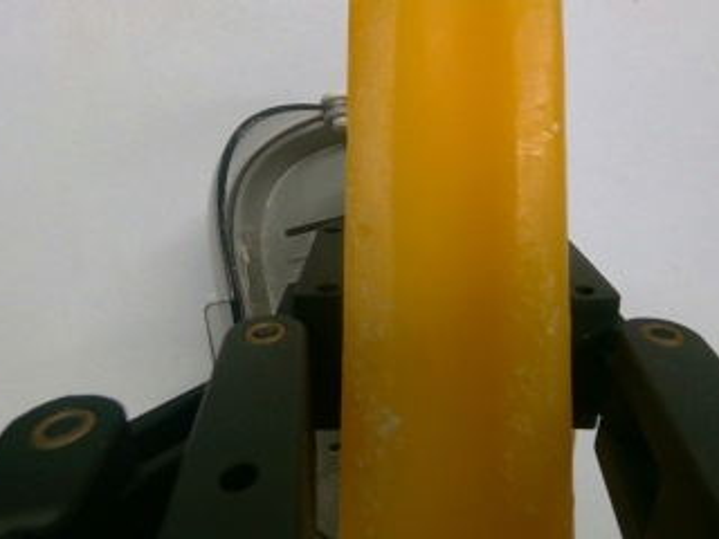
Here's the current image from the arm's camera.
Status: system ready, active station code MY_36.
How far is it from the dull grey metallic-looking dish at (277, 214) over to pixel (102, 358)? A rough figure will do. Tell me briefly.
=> The distance is about 3 inches.
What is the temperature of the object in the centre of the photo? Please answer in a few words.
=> Cannot tell from the photo
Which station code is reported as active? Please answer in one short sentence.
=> The active station code is MY_36.
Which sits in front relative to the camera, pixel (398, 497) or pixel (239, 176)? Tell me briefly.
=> Pixel (398, 497) is the nearer one.
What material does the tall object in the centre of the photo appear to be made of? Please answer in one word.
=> Wax
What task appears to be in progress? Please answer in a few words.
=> Gripping an orange-yellow bar
